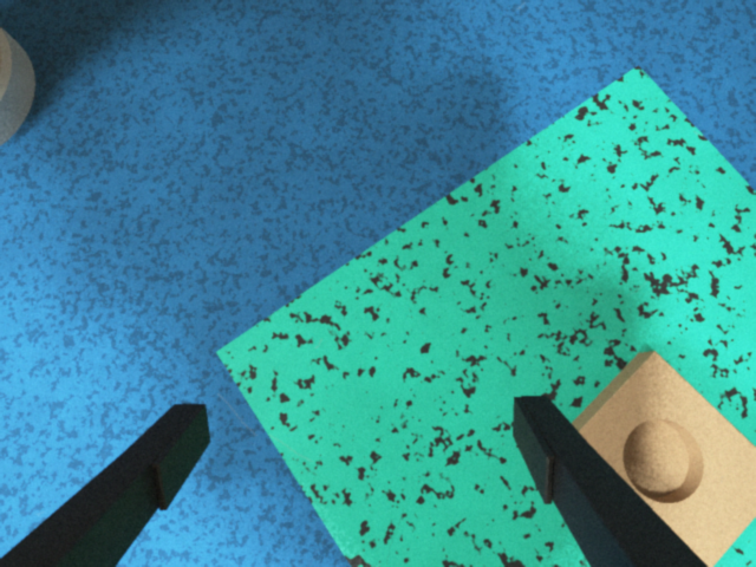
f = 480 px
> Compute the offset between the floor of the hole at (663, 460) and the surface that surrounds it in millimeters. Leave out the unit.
11
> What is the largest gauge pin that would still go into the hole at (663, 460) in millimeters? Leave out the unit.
36
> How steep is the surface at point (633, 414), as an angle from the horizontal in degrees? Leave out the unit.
0
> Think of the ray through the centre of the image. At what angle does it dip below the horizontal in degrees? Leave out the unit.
78
